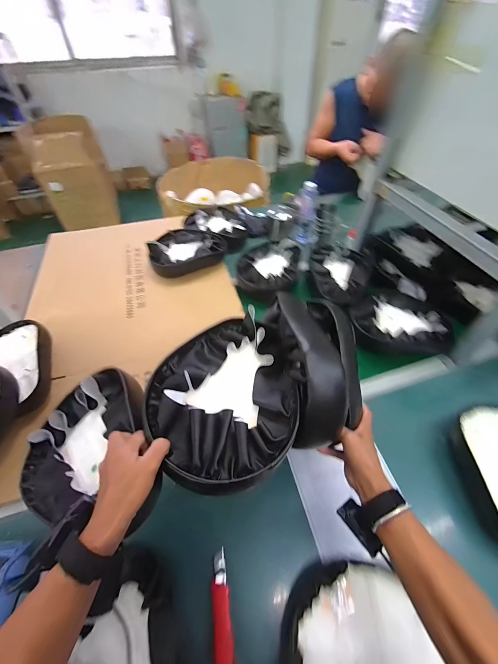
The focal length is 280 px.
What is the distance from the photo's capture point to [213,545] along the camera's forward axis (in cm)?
56.7

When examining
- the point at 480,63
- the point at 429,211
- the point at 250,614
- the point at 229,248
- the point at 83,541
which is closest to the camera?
the point at 83,541

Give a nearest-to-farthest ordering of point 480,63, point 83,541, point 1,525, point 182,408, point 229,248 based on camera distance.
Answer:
point 83,541 → point 182,408 → point 1,525 → point 480,63 → point 229,248

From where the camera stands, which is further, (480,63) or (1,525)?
(480,63)

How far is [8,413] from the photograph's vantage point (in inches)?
23.73

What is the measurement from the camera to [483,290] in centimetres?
94.1

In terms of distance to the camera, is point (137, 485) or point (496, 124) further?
point (496, 124)

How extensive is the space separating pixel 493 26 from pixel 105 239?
1261mm

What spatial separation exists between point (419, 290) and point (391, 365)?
36.1 cm

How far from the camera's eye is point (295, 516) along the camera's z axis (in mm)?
576

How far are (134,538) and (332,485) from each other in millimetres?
394

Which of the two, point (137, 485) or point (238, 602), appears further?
point (238, 602)

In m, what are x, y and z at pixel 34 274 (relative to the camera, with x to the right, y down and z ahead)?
(-0.843, -0.228, 1.104)

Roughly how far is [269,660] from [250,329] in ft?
1.803

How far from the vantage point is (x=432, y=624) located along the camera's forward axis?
294mm

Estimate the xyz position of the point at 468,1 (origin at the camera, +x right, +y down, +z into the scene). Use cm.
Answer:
(47.6, -72.0, 61.1)

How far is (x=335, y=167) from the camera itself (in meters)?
1.503

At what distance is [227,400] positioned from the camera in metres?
0.424

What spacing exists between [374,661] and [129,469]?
1.544 feet

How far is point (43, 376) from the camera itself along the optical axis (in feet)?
2.280

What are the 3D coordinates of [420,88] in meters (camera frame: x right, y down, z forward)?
(0.460, -0.653, 0.753)

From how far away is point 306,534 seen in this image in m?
0.553

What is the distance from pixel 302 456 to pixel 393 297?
0.619 metres
